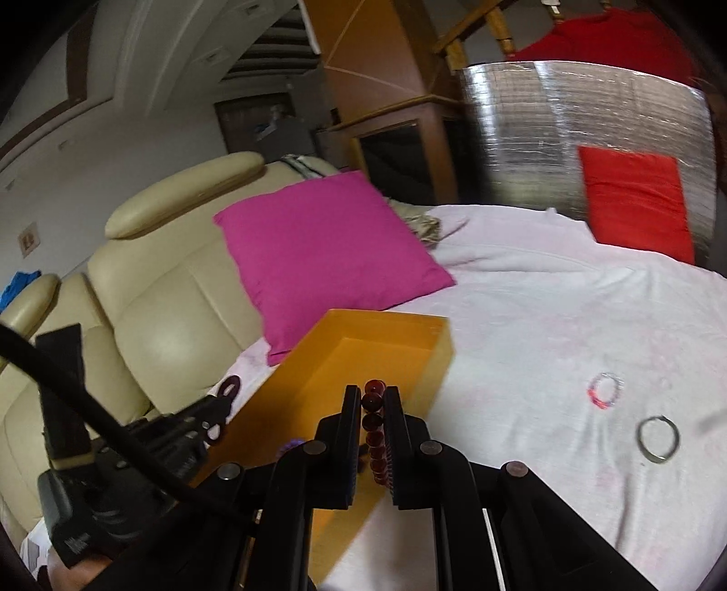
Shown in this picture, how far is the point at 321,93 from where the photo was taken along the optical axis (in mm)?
4024

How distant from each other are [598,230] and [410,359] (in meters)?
0.70

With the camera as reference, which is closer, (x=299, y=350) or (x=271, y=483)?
(x=271, y=483)

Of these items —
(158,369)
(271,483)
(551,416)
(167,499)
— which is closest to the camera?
(271,483)

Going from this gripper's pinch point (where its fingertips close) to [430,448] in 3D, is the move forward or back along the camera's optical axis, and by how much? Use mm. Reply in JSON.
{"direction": "back", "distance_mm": 53}

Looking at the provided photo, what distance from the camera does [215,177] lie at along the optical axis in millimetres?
603

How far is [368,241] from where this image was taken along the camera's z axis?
0.52m

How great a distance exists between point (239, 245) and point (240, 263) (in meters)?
0.04

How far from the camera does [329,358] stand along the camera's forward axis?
44.2 cm

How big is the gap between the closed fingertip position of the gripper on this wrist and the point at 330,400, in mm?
254

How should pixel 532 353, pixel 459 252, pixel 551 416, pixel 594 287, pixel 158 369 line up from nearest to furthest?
pixel 551 416, pixel 532 353, pixel 594 287, pixel 158 369, pixel 459 252

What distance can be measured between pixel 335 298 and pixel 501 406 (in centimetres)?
31.4

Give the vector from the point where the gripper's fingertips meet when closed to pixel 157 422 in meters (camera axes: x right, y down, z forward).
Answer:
(-0.157, 0.039, 0.025)

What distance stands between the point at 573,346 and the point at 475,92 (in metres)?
0.95

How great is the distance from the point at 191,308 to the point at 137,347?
154mm

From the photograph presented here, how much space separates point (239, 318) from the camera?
0.52 metres

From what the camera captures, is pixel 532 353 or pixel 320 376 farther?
pixel 320 376

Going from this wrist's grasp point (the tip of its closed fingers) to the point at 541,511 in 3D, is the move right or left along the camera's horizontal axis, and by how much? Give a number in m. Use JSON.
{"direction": "right", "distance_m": 0.042}

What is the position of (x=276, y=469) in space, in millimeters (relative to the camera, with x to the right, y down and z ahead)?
(-26, 42, 68)

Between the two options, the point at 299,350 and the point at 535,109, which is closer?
the point at 299,350

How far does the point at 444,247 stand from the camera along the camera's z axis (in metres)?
0.64

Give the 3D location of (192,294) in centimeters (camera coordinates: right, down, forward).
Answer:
(-36.0, -5.3, 49.1)

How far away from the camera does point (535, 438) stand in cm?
23.4

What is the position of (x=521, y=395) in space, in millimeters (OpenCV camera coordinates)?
(178, 88, 282)

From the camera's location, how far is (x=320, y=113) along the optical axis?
4.21 m

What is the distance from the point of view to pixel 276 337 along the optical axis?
46.7 cm

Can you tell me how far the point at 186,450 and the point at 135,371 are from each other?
19.76 inches
